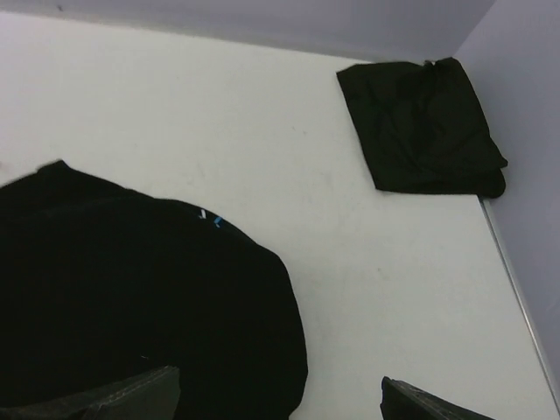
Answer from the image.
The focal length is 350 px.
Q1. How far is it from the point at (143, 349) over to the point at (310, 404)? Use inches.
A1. That's roughly 6.4 inches.

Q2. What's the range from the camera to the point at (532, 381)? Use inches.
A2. About 14.9 inches from the camera.

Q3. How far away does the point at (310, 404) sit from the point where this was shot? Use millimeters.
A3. Estimated at 325 millimeters.

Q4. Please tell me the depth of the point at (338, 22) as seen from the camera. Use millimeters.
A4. 580 millimeters or so.

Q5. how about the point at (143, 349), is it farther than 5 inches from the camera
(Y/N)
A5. Y.

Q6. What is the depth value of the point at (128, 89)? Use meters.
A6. It's about 0.447 meters away.

